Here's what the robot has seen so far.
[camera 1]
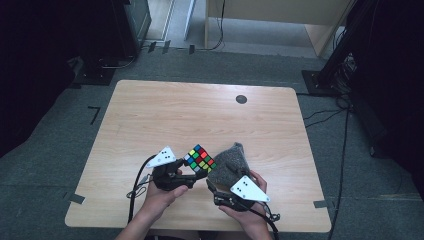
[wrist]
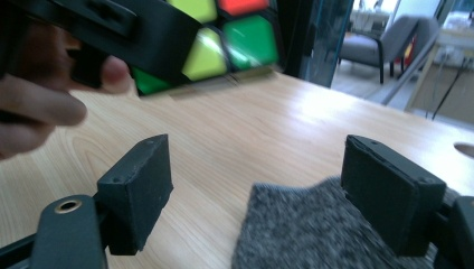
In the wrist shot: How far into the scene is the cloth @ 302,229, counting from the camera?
Maybe 15 centimeters.
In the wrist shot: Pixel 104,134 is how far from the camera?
It's roughly 31 centimeters from the lens.
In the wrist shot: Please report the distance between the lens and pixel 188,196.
Looks like 23 centimeters.
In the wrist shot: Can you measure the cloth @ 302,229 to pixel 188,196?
It's about 12 centimeters.
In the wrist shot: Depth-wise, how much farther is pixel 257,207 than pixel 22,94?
It's 7 centimeters farther away.
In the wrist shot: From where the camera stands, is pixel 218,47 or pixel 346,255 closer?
Pixel 218,47, by the look of it.
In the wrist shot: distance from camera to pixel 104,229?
6 centimeters from the camera.
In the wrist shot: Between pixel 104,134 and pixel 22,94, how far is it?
Roughly 20 centimeters.
